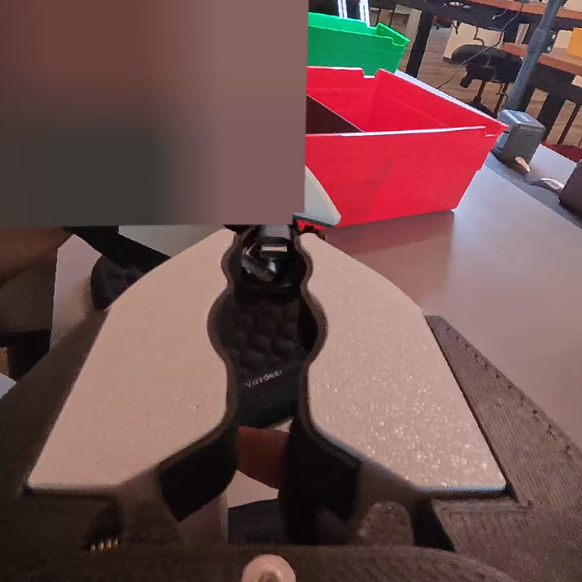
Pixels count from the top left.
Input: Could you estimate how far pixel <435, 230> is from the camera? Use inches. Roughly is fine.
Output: 19
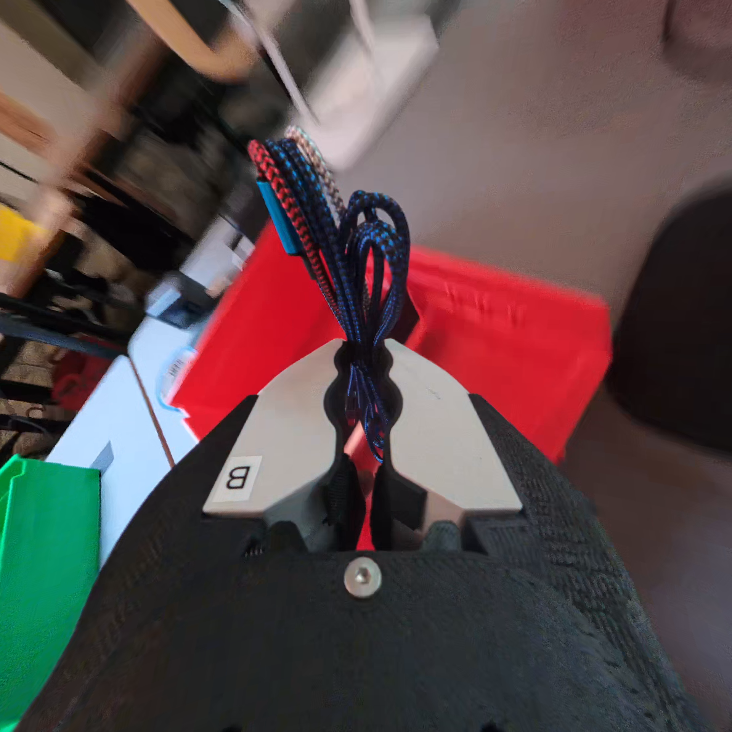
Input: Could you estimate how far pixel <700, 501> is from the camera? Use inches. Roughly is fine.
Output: 7
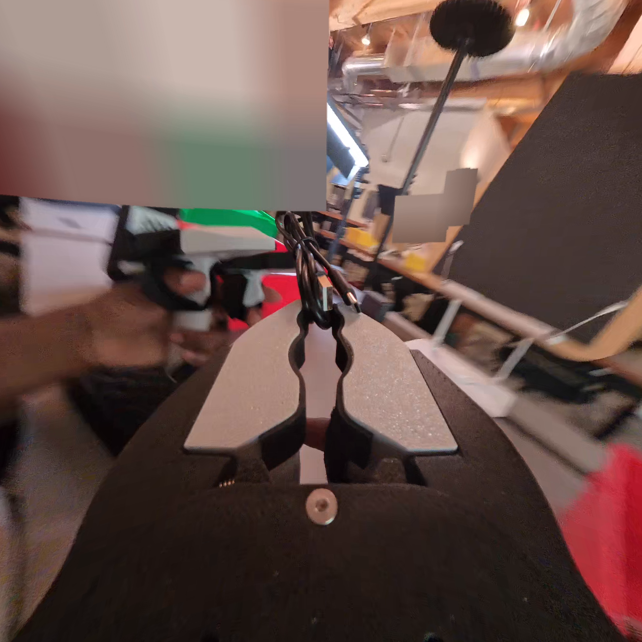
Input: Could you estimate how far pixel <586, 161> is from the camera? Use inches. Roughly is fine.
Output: 18
